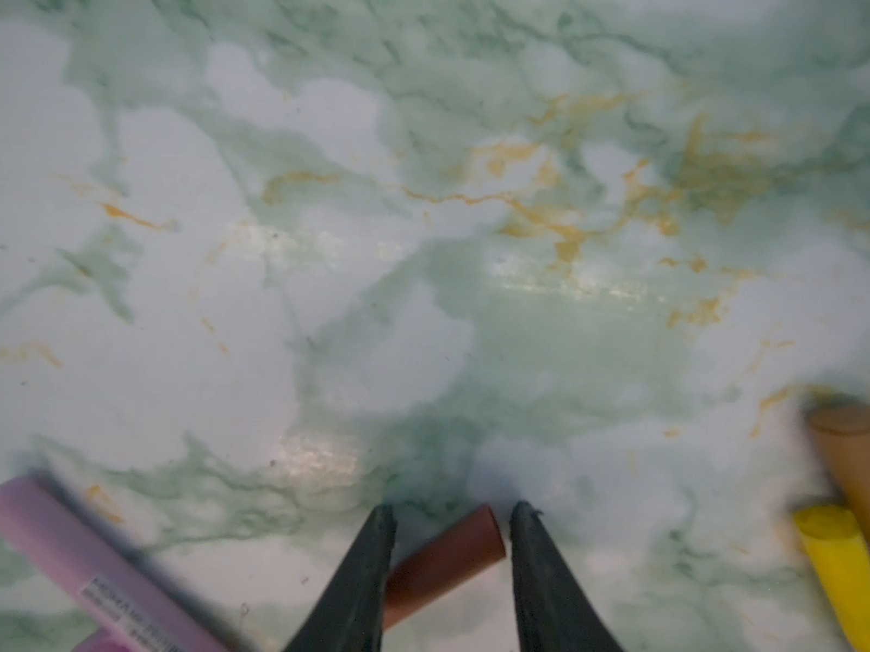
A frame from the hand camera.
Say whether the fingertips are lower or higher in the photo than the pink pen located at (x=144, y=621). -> higher
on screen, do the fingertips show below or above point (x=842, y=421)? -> below
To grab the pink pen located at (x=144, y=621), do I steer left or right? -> left
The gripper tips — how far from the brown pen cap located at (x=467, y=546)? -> 0.7 cm
